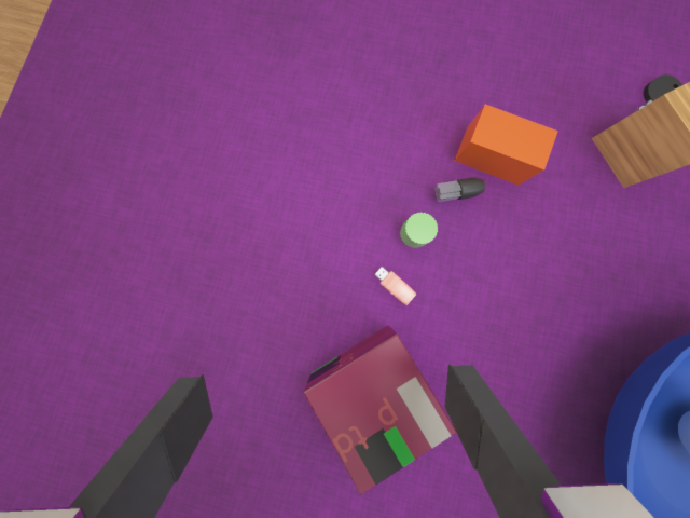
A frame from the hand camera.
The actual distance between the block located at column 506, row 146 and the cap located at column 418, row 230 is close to 80 mm.
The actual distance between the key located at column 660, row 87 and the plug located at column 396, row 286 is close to 258 mm.
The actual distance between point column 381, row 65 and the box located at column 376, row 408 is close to 249 mm.
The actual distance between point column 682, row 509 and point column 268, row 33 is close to 450 mm.
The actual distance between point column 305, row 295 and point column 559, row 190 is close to 207 mm.
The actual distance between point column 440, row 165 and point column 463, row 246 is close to 65 mm.
